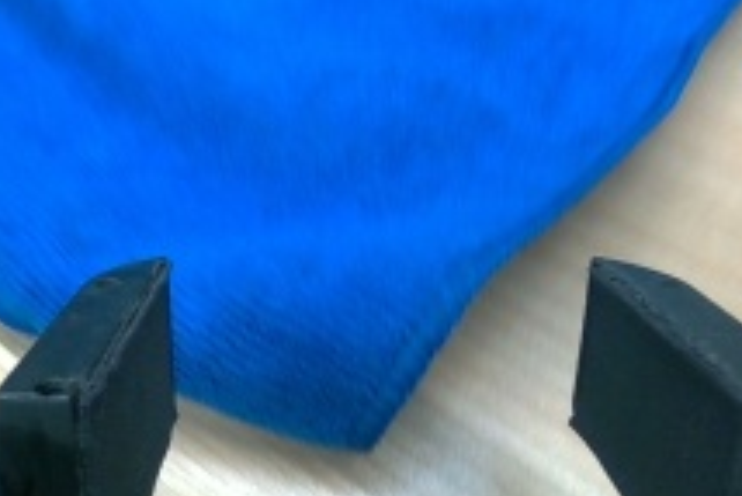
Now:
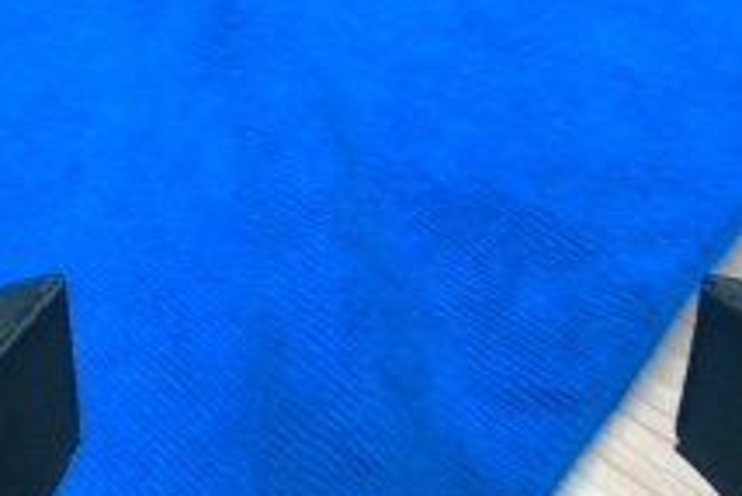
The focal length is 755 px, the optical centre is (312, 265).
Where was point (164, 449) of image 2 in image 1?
hidden
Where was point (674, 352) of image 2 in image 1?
hidden
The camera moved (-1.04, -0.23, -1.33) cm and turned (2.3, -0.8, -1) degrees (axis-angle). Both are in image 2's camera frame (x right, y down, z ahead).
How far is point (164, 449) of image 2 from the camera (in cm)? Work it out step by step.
In image 1: hidden, so can't triangulate
Depth by eye ≈ 15.8 cm
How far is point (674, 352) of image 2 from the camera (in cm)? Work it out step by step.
In image 1: hidden, so can't triangulate
Depth by eye ≈ 16.3 cm
